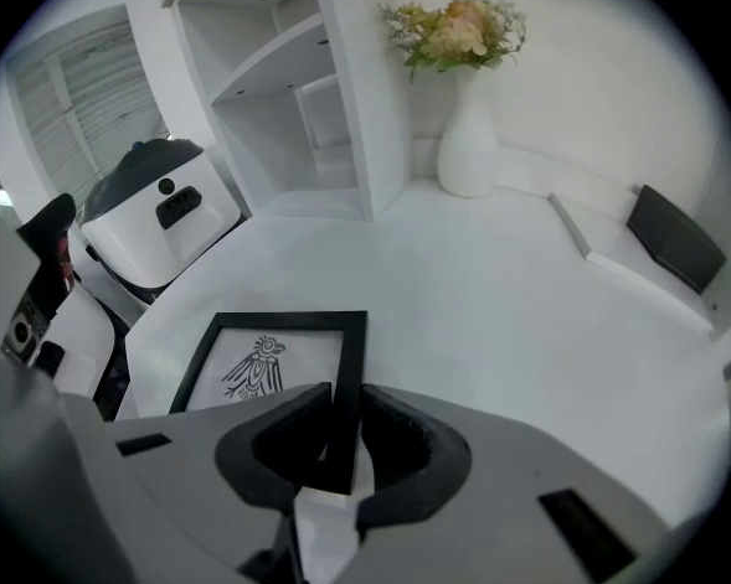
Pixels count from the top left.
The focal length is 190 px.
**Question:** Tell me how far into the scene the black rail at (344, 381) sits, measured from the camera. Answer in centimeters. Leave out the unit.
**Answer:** 11.5

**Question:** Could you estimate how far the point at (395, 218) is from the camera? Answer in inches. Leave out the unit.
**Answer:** 10.1

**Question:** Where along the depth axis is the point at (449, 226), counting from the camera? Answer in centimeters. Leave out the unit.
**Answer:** 22.8

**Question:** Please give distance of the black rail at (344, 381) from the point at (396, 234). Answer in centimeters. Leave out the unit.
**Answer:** 18.0

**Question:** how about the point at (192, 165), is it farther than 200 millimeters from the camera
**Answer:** Yes.

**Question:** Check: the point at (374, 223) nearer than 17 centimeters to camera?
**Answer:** No.

